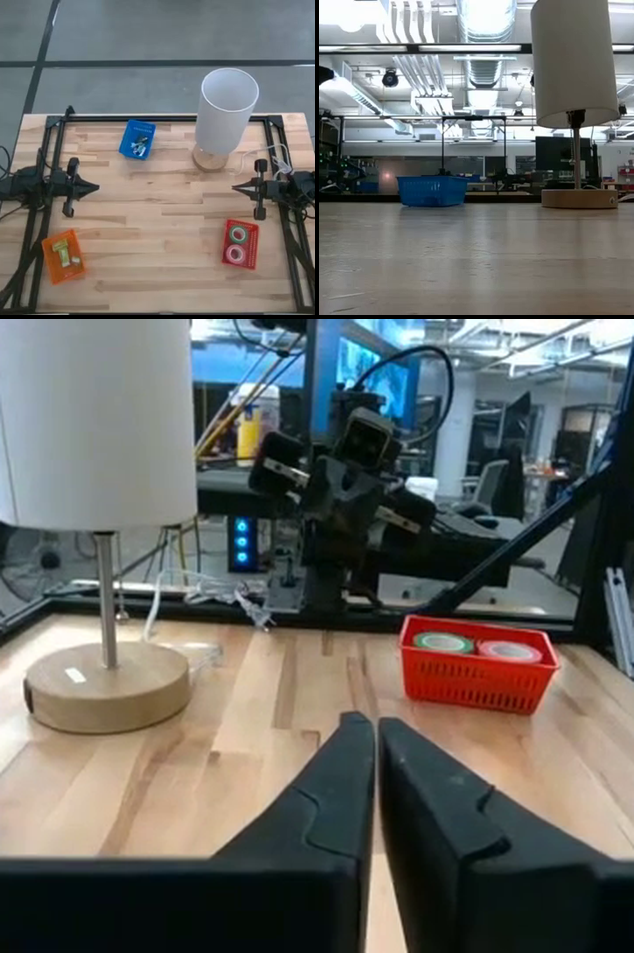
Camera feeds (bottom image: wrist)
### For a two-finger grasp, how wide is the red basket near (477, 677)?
15.1 cm

